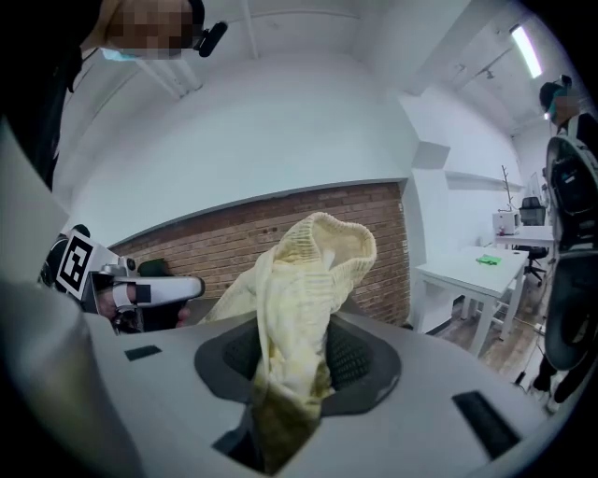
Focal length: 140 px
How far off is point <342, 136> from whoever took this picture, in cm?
about 83.5 cm
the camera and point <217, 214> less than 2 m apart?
yes
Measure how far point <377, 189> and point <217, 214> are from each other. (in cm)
about 123.5 cm
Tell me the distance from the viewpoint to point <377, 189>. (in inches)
about 38.8 in
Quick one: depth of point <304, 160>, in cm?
about 84.0 cm
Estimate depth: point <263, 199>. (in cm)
about 92.6 cm
